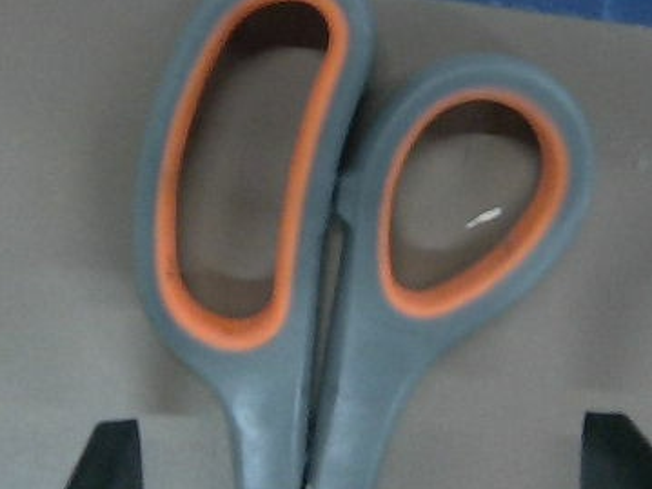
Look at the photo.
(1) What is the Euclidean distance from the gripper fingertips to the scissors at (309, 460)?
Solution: 0.009 m
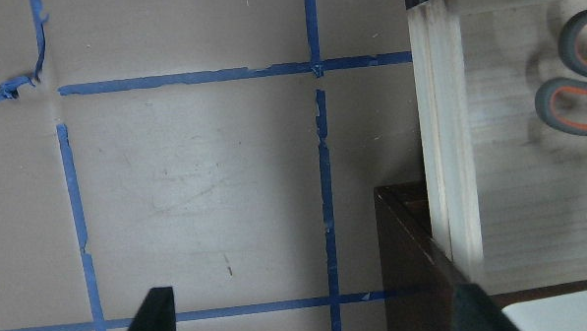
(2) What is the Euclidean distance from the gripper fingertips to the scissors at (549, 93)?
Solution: 0.244 m
